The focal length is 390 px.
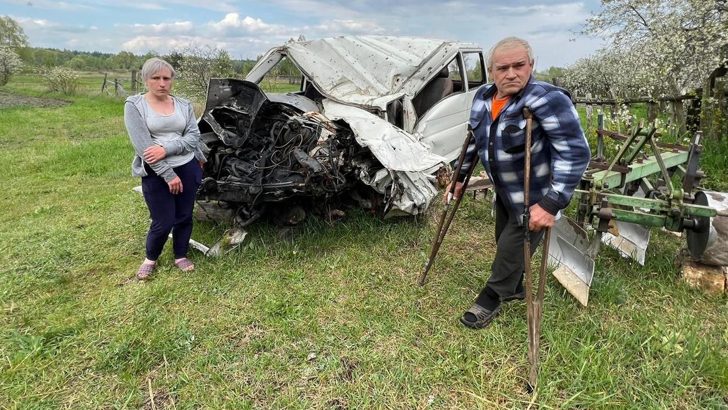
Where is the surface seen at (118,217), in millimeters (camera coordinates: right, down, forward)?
(-2829, 146, 4520)

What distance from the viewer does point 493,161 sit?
7.50ft

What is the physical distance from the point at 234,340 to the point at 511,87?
91.4 inches

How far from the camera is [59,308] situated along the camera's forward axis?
2.92 meters

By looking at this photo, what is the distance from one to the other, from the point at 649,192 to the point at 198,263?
13.9ft

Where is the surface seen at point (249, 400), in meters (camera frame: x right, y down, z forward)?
(-0.63, 1.07, 2.15)

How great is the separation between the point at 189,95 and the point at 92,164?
250 inches

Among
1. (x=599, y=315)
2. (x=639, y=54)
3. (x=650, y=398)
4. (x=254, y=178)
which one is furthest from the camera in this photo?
(x=639, y=54)

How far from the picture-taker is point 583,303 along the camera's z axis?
2737 mm

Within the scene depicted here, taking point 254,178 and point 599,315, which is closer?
point 599,315

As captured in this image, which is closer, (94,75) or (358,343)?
(358,343)

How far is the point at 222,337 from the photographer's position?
2641 millimetres

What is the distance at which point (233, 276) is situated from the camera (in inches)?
131

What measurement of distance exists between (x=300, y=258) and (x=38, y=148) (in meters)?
7.63

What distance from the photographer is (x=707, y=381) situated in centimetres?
217

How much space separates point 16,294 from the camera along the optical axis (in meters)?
3.09

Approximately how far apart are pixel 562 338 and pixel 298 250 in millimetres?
2287

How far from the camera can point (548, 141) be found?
2.12 metres

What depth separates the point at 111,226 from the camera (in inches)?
169

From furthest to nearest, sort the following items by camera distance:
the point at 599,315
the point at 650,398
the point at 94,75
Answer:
the point at 94,75 > the point at 599,315 > the point at 650,398

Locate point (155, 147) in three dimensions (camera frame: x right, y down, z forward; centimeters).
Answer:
(-150, -41, 281)

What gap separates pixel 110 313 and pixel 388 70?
3.65 m
